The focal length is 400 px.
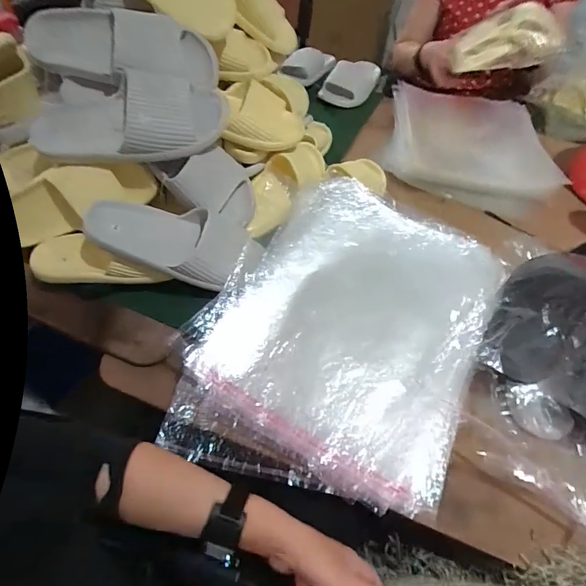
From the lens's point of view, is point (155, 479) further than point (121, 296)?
No

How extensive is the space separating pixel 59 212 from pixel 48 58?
236 millimetres

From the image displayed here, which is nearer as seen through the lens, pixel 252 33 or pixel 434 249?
pixel 434 249

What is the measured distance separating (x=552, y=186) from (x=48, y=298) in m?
0.924

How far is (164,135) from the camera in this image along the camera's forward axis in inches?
22.11

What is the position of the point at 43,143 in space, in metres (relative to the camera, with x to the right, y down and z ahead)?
(-0.363, -0.217, 0.578)

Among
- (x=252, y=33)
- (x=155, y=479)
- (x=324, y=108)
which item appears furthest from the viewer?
(x=324, y=108)

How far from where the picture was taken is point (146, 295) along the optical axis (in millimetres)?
625

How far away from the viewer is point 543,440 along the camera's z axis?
0.499m

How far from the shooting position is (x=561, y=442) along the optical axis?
0.497 metres

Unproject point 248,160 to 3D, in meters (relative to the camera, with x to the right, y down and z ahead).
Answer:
(-0.078, -0.231, 0.690)

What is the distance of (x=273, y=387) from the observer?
503 millimetres

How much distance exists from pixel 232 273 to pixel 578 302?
46.3 centimetres

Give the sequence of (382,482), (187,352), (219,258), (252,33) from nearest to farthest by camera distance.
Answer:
1. (382,482)
2. (187,352)
3. (219,258)
4. (252,33)

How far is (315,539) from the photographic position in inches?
15.37

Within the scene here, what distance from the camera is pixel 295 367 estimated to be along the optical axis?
51.6 cm

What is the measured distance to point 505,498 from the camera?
0.483 m

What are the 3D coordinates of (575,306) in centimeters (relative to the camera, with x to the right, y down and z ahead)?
(36.4, 1.8, 51.2)

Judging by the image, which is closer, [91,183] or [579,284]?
[579,284]

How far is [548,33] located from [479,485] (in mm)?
871

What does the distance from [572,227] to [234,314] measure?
0.690m

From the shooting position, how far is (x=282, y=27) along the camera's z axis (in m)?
0.761

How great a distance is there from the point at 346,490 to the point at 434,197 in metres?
0.602
